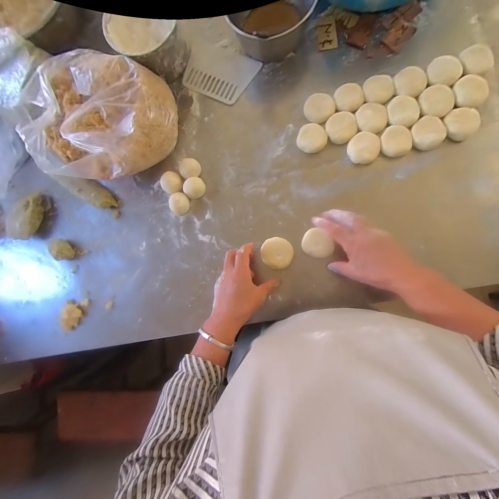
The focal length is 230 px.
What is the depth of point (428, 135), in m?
0.426
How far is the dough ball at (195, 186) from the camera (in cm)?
50.0
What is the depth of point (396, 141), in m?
0.435
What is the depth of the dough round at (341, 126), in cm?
46.4
